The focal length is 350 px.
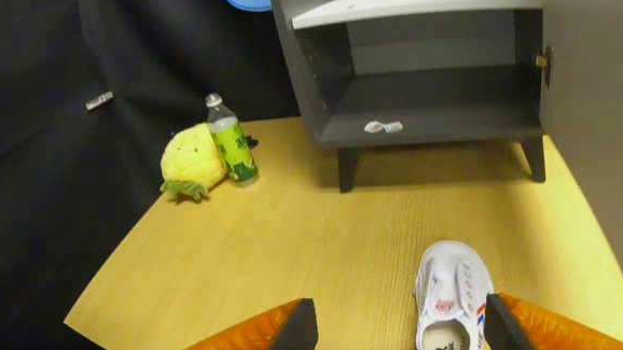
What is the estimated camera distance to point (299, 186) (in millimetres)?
669

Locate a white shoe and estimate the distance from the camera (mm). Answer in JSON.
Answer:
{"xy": [450, 320], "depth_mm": 285}

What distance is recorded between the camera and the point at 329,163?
27.96 inches

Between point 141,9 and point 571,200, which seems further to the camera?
point 141,9

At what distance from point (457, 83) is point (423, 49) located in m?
0.133

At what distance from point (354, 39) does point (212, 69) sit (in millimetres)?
390

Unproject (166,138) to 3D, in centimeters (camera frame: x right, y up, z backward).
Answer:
(-45.1, 11.9, -101.9)

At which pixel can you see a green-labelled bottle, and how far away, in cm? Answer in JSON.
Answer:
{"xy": [231, 140], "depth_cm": 66.3}

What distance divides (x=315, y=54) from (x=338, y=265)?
36.1 centimetres

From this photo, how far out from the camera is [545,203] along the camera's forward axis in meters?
0.432

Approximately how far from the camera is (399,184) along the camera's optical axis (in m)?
0.587

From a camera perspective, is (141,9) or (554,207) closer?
(554,207)

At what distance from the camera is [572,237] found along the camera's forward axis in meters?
0.366

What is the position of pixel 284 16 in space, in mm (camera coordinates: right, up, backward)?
(-46, 231, -415)

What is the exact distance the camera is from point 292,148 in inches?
31.91

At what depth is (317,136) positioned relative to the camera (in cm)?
52.9

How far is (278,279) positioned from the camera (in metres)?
0.487

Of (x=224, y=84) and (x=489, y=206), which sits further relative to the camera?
(x=224, y=84)

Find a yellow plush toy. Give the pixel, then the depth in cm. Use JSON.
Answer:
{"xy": [192, 162], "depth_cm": 70.1}

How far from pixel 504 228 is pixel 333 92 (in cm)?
38.7
